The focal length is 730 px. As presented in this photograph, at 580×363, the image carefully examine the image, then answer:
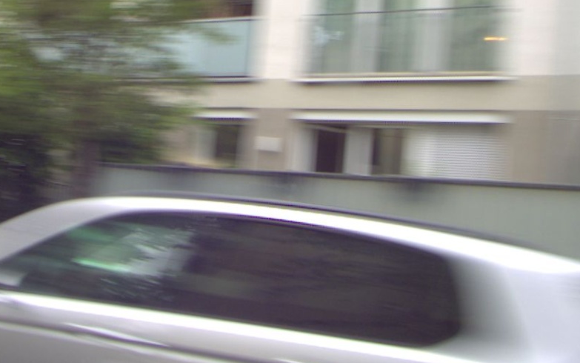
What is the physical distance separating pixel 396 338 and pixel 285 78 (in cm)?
952

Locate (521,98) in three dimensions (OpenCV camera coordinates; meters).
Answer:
(3.20, -1.11, 11.12)

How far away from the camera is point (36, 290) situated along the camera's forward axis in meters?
3.65

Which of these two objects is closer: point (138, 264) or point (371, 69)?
point (138, 264)

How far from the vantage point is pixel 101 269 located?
193 inches

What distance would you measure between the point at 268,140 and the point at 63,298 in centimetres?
853

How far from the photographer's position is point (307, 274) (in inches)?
128

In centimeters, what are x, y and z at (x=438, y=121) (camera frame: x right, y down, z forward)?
(215, -85, 1149)

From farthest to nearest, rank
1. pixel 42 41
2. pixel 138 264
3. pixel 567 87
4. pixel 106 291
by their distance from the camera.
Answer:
pixel 567 87
pixel 42 41
pixel 138 264
pixel 106 291

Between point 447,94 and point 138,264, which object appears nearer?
point 138,264

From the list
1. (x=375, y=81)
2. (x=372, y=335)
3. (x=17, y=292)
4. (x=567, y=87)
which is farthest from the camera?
(x=375, y=81)

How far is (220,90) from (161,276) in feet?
30.8

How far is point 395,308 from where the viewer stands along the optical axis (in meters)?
3.09

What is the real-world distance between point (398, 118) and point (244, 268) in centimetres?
866

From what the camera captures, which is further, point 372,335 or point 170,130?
point 170,130

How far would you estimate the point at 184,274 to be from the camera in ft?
11.2

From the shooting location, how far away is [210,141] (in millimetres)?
12771

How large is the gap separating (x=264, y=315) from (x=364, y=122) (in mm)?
9027

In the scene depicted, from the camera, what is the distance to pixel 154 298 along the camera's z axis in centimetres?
334

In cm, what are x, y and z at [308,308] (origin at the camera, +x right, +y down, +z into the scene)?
(7, 53, 323)

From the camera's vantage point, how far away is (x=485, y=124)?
450 inches

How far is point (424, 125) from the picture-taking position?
38.3 feet

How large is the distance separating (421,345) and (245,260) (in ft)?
2.80
